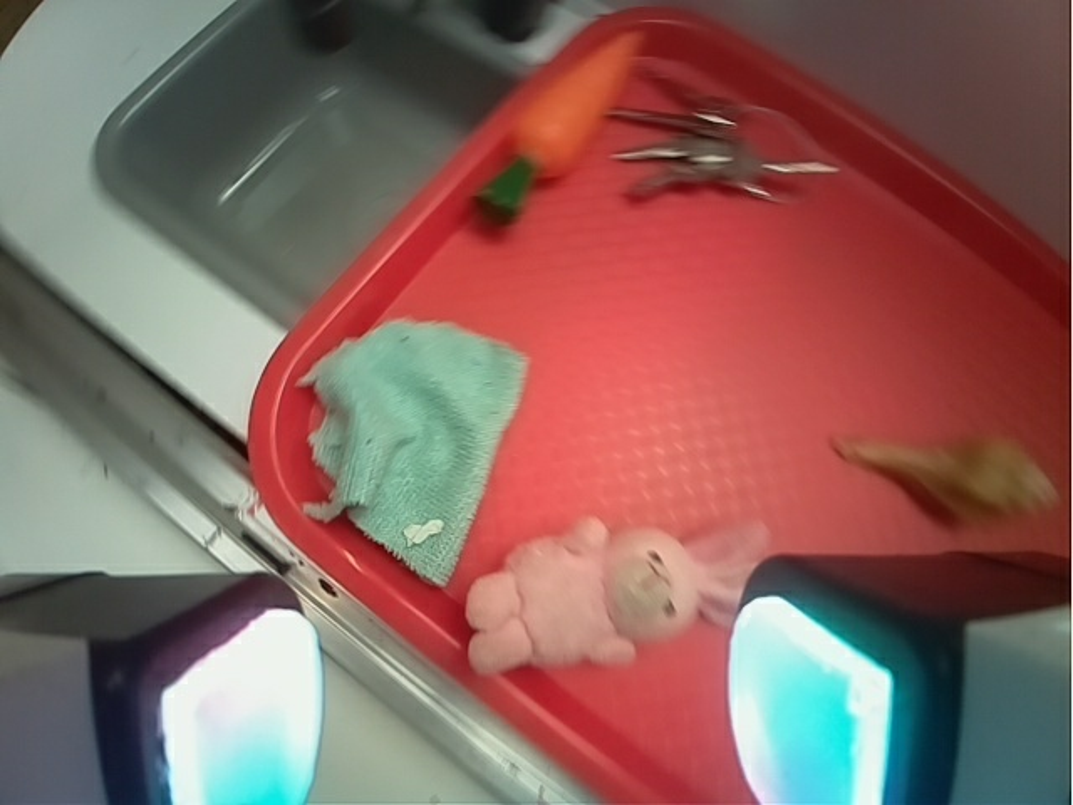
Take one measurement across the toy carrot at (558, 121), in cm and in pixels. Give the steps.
Physical size ≈ 3.0 cm
Edge pixels: (530, 102), (587, 140)
Apparent size = √((587 − 530)² + (140 − 102)²) = 69 px
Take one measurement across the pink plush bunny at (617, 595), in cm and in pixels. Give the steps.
Physical size ≈ 4.1 cm
Edge pixels: (613, 538), (622, 662)
Apparent size = √((622 − 613)² + (662 − 538)²) = 124 px
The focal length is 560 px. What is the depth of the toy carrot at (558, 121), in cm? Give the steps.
Distance = focal length × physical size / apparent size = 560 × 3.0 / 69 = 24.3 cm
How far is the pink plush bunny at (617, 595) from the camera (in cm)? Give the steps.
Distance = focal length × physical size / apparent size = 560 × 4.1 / 124 = 18.5 cm
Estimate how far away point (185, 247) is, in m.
0.251
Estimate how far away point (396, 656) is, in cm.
19.5
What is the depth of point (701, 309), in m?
0.234
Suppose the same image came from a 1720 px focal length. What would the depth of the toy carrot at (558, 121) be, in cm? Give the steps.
Distance = focal length × physical size / apparent size = 1720 × 3.0 / 69 = 74.8 cm
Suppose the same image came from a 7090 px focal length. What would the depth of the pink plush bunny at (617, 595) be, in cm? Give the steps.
Distance = focal length × physical size / apparent size = 7090 × 4.1 / 124 = 234.4 cm
